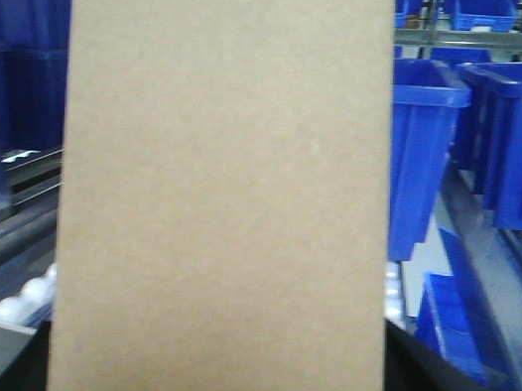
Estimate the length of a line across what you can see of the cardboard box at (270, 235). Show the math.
True span ≈ 5.7 cm
Opposite edges: (58, 229), (386, 239)
Apparent span = √((386 − 58)² + (239 − 229)²) = 328 px
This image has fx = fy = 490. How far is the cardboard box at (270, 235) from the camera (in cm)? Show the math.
Depth = focal length × true span / apparent span = 490 × 5.7 / 328 = 8.5 cm
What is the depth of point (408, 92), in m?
0.404
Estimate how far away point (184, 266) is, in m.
0.085
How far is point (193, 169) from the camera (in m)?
0.085
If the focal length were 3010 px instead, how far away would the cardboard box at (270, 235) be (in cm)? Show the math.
Depth = focal length × true span / apparent span = 3010 × 5.7 / 328 = 52.3 cm
